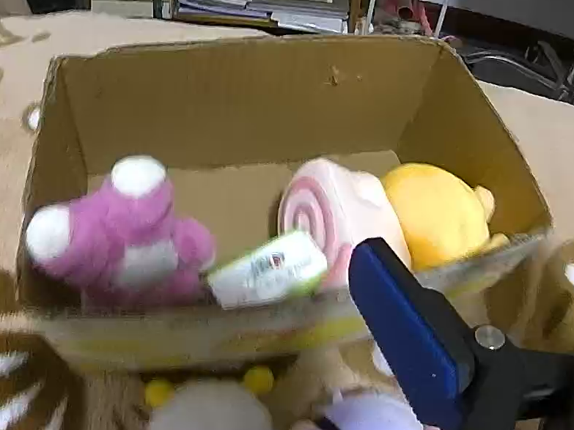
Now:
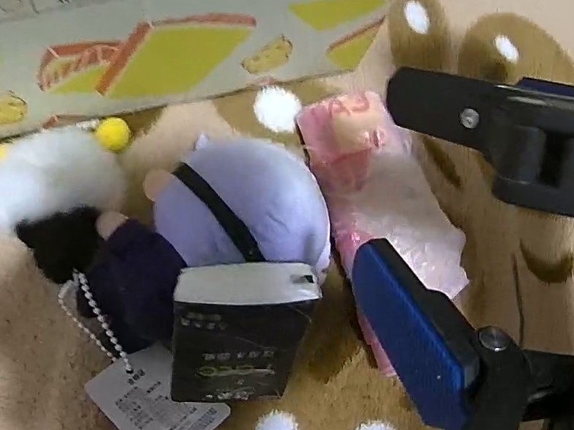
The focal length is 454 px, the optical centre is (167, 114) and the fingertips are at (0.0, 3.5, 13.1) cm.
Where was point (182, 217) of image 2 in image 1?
out of view
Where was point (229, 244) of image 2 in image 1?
out of view
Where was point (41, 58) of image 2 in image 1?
[226, 337]
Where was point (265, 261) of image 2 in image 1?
out of view
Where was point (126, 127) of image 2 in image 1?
[271, 375]
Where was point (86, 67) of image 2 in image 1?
[257, 340]
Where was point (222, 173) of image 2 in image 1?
out of view
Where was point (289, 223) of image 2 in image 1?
out of view
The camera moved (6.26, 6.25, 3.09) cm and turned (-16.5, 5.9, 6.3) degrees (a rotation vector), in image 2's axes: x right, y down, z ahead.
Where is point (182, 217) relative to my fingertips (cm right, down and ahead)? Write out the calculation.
In image 1: out of view, so can't triangulate
Depth by eye ≈ 16.2 cm
Right of the camera = (x - centre x) · depth / focal length = (182 - 167) · 16.2 / 454 = 0.5 cm
Down from the camera = (y - centre y) · depth / focal length = (217 - 114) · 16.2 / 454 = 3.7 cm
Offset = (right, down, depth) - fingertips = (0.5, 3.7, 16.2) - (0.0, 3.5, 13.1) = (0.5, 0.2, 3.1) cm
Between the fingers? no
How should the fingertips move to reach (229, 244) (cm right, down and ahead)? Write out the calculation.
In image 1: out of view, so can't triangulate
Depth by eye ≈ 15.3 cm
Right of the camera ≈ 2.2 cm
Down from the camera ≈ 4.5 cm
Offset = (right, down, depth) - fingertips = (2.2, 4.5, 15.3) - (0.0, 3.5, 13.1) = (2.2, 1.0, 2.2) cm
Between the fingers? no
